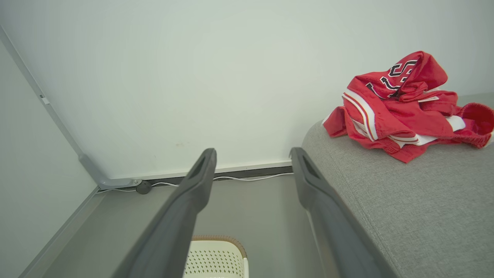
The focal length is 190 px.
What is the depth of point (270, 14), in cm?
47.5
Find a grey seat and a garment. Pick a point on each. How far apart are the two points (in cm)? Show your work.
Grey seat: pixel (419, 202), depth ≈ 22.0 cm
Garment: pixel (398, 115), depth ≈ 27.9 cm
Difference in the image plane ≈ 11.0 cm
Depth difference = 27.9 − 22.0 = 5.9 cm
Straight-line distance = √(difference in the image plane² + depth difference²) = √(11.0² + 5.9²) = 12.5 cm
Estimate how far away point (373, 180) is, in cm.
26.9
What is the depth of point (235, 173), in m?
0.736
